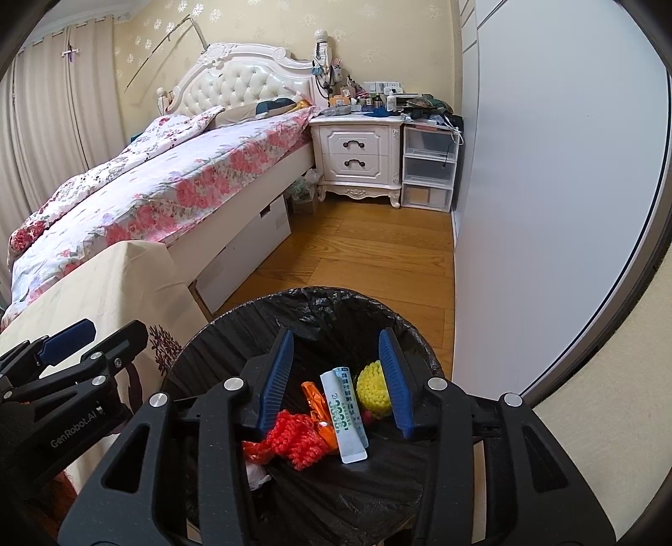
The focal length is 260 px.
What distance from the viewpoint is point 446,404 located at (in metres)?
0.06

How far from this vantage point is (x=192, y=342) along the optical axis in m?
0.24

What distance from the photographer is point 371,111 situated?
52.20 inches

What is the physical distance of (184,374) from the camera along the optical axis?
0.22 metres

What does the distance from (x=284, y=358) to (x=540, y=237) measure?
39.2cm

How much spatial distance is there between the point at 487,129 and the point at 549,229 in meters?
0.54

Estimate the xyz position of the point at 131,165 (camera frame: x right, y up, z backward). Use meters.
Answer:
(-1.101, 0.567, -0.972)

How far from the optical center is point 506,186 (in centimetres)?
47.2

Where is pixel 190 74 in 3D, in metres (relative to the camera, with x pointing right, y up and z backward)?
(-1.329, 1.786, -1.551)

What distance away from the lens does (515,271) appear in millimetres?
390

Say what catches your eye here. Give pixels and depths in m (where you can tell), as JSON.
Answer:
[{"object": "trash bin", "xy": [303, 311], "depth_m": 0.285}, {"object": "flat packet", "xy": [345, 416], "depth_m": 0.213}, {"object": "netting wad", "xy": [294, 437], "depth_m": 0.201}, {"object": "floor", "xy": [370, 252], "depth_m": 1.233}, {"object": "wardrobe", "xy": [546, 189], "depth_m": 0.275}, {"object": "mesh ball", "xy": [372, 389]}]

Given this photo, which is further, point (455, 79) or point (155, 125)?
point (155, 125)

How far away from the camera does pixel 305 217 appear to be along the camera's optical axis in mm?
1521

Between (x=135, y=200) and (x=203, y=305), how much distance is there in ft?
1.62

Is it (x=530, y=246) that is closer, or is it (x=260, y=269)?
(x=530, y=246)

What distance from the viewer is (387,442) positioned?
20.3 centimetres

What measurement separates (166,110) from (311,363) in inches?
115.17

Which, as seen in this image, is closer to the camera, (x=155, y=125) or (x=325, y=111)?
(x=325, y=111)
